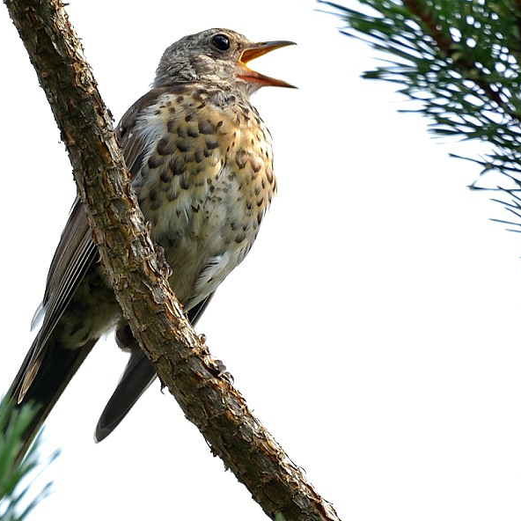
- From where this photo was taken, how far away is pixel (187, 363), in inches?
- ~20.2 inches
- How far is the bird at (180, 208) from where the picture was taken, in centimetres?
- ~61.6 centimetres
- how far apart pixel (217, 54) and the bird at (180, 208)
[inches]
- ~5.5 inches
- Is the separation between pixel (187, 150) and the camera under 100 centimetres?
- yes
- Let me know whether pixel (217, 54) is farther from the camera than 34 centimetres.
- yes
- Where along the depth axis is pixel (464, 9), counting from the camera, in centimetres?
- ~37.3 centimetres
